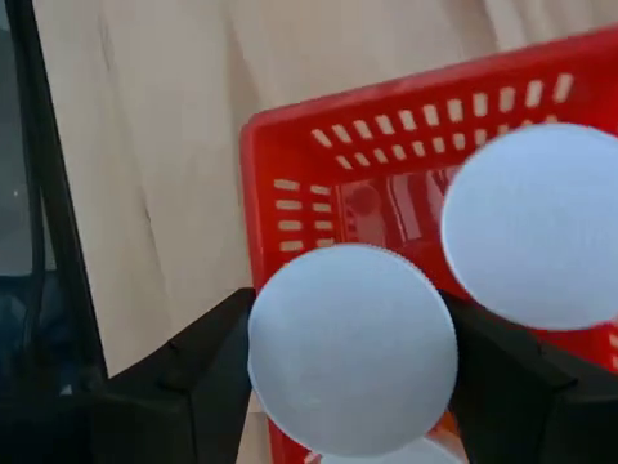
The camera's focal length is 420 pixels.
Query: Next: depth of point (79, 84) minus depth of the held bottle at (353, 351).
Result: 0.144 m.
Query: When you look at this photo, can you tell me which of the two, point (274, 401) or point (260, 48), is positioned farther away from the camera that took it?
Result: Point (260, 48).
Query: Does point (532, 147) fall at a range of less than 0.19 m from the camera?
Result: Yes.
